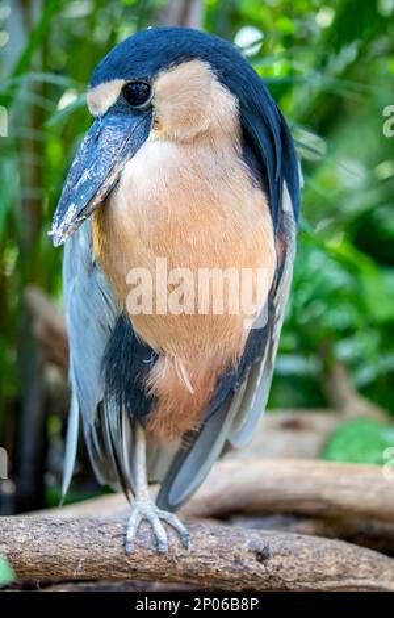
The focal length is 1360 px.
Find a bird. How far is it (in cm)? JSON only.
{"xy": [191, 220], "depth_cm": 85.3}
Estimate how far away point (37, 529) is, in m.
0.86
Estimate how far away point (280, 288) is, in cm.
97.1
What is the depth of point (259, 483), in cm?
113.2
